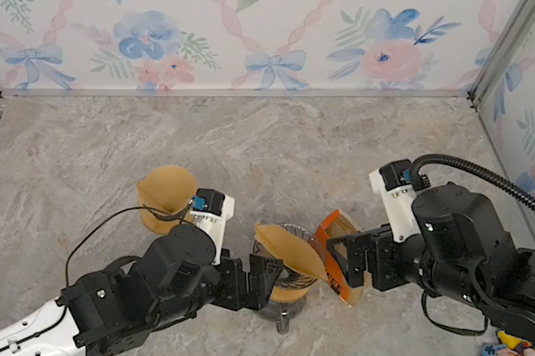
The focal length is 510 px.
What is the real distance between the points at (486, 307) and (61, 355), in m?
0.405
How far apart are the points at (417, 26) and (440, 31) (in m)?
0.057
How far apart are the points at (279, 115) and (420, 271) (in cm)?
69.1
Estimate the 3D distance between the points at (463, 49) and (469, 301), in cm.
85.4
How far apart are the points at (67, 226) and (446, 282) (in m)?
0.715
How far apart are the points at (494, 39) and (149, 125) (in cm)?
82.0
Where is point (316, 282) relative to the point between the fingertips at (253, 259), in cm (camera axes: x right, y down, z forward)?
9.6, 4.2, 3.2
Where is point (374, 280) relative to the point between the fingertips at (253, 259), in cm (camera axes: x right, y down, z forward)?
13.0, -0.3, -12.7
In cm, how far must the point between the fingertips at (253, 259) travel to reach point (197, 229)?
18.8
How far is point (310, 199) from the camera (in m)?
1.059
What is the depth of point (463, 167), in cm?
47.9
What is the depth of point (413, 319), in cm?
89.9
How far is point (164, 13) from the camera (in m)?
1.120
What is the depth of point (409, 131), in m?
1.187
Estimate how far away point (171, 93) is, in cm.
128.1
